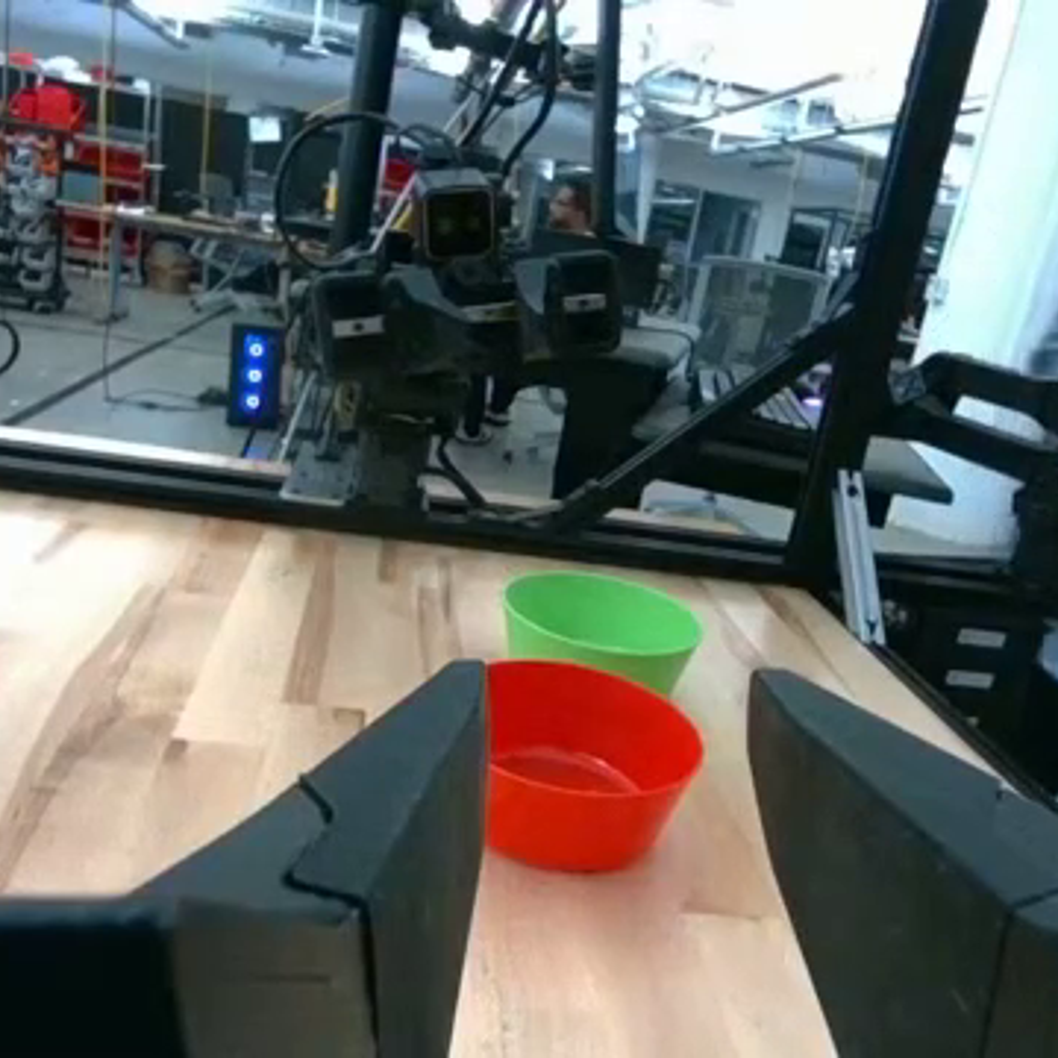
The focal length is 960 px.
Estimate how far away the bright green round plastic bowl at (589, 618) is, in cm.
51.2
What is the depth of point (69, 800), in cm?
32.8
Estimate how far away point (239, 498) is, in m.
0.588
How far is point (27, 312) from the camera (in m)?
3.797
